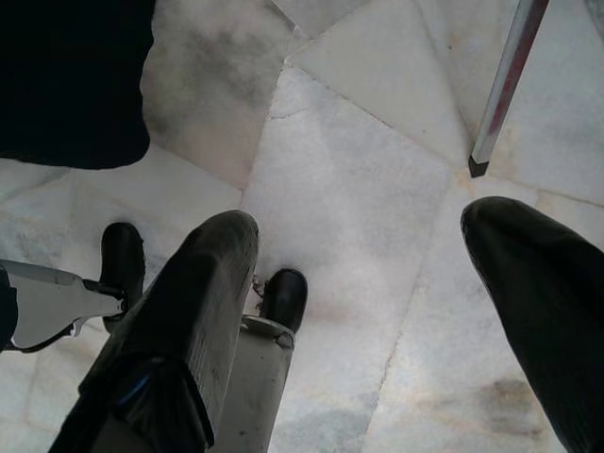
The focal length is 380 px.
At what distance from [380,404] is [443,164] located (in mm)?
413

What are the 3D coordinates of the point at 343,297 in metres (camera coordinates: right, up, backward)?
(0.070, -0.128, -0.637)

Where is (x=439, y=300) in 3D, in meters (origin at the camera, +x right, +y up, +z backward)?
(0.227, -0.132, -0.631)

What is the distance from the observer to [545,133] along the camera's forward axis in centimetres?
61.3

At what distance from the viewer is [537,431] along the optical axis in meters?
0.643

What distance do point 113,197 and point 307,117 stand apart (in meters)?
0.352

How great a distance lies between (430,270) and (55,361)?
25.99 inches

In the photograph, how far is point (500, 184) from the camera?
2.031 ft

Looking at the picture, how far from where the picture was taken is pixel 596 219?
617 millimetres

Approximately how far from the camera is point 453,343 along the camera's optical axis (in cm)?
63.4

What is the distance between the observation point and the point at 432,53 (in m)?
0.617

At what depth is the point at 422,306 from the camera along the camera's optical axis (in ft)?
2.075

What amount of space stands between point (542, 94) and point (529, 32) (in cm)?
27.0

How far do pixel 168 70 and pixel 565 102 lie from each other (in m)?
0.649

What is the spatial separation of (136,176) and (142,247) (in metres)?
0.120

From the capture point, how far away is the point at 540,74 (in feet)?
2.001

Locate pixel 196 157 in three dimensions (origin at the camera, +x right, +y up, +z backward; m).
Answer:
(-0.176, 0.106, -0.639)

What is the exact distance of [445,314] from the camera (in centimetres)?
63.2
